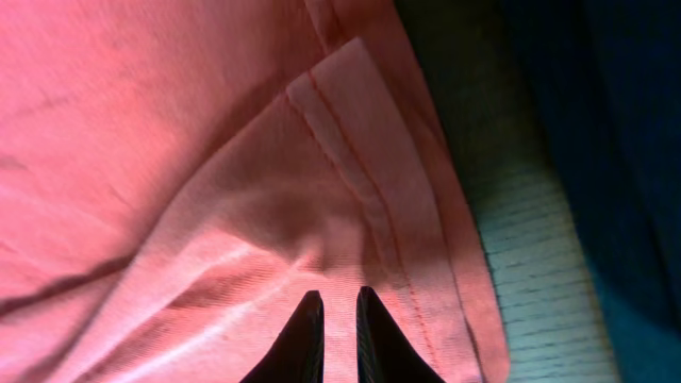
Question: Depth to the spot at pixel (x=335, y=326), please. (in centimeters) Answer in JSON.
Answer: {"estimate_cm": 11.6}

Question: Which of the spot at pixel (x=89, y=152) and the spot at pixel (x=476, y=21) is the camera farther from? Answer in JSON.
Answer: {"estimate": "spot at pixel (x=89, y=152)"}

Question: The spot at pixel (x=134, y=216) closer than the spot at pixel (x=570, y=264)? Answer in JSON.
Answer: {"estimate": false}

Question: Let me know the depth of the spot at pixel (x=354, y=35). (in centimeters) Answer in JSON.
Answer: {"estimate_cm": 8.0}

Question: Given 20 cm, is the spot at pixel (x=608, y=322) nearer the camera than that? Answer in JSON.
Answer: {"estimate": true}

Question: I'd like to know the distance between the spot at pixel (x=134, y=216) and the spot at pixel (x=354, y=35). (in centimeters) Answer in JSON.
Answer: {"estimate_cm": 9.1}

